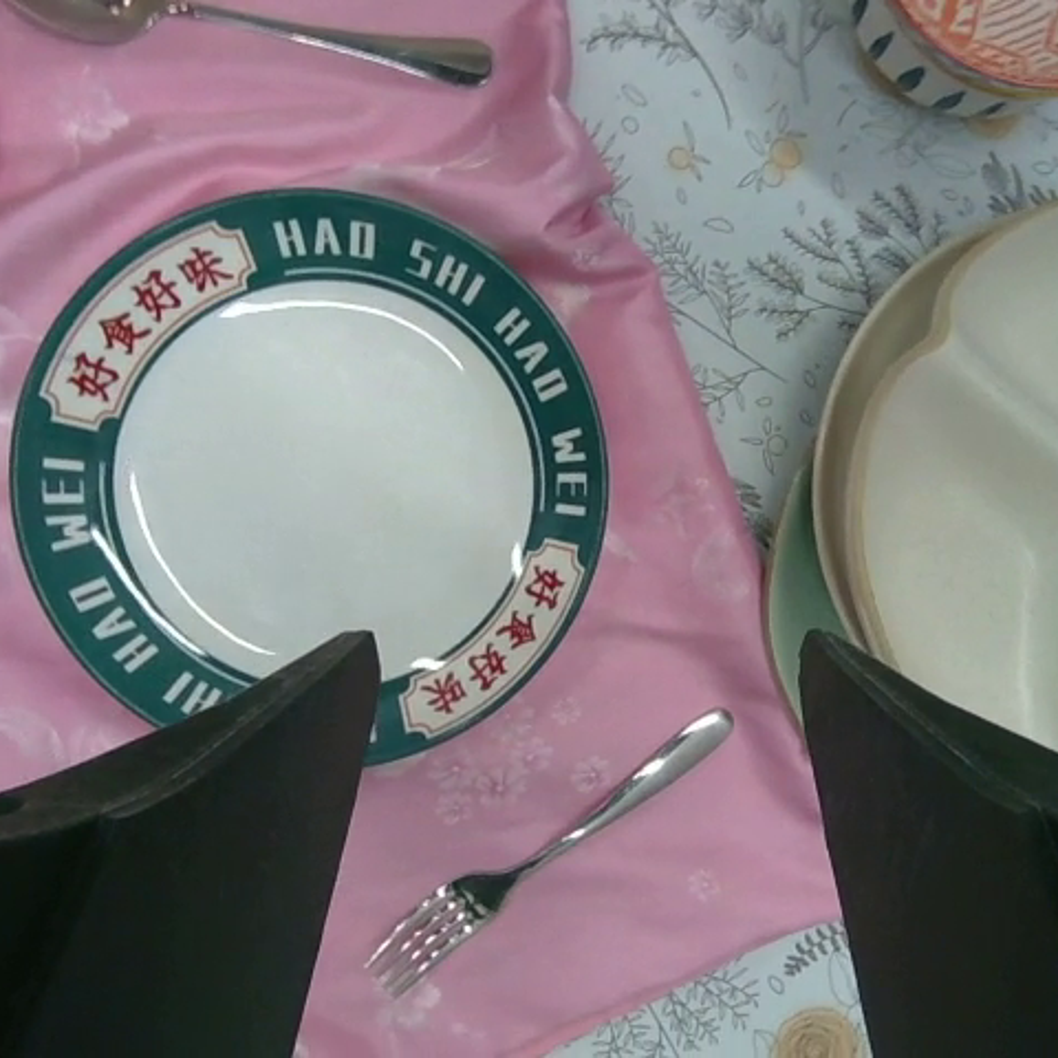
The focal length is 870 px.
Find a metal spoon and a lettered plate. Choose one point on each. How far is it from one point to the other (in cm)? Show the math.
Metal spoon: at (452, 60), depth ≈ 31.4 cm
Lettered plate: at (307, 419), depth ≈ 31.0 cm
Offset in the image plane ≈ 14.1 cm
Depth offset = 31.4 − 31.0 = 0.4 cm
Total distance = √(offset in the image plane² + depth offset²) = √(14.1² + 0.4²) = 14.1 cm
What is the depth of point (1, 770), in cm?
30.7
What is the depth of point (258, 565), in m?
0.31
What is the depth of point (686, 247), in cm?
33.2
